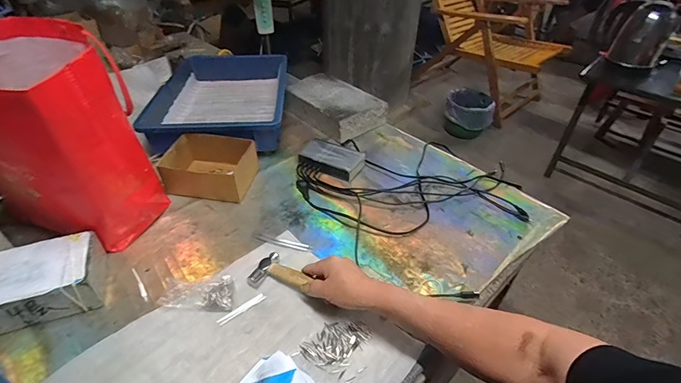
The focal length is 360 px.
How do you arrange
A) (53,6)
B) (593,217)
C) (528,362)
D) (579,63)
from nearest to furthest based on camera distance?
1. (528,362)
2. (53,6)
3. (593,217)
4. (579,63)

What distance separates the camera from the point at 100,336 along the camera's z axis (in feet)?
1.557

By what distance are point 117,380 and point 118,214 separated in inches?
9.61

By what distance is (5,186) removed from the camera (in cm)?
51.5

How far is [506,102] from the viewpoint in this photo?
2.000 m

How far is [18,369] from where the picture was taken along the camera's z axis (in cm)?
43.8

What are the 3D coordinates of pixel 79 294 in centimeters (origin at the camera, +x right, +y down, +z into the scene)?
(-34.5, 13.6, 47.4)

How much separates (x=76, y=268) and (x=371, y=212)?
1.480 feet

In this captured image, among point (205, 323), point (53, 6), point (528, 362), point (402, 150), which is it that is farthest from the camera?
point (53, 6)

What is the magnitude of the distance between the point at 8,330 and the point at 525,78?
2203mm

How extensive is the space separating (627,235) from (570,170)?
0.344 meters

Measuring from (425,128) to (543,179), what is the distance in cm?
58.8

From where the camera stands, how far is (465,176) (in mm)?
747

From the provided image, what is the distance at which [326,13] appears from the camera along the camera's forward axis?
1.609 m

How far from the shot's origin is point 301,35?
2.100 metres

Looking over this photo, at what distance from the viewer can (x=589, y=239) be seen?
124.8 cm

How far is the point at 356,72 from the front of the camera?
5.484ft

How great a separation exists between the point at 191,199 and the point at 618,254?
1338mm

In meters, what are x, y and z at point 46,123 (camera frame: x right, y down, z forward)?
(-0.334, -0.077, 0.408)

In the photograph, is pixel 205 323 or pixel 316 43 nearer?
pixel 205 323

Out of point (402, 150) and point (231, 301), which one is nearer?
point (231, 301)

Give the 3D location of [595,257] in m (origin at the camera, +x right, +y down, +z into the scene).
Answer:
(0.852, 0.222, 1.202)

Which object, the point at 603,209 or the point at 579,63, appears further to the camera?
the point at 579,63
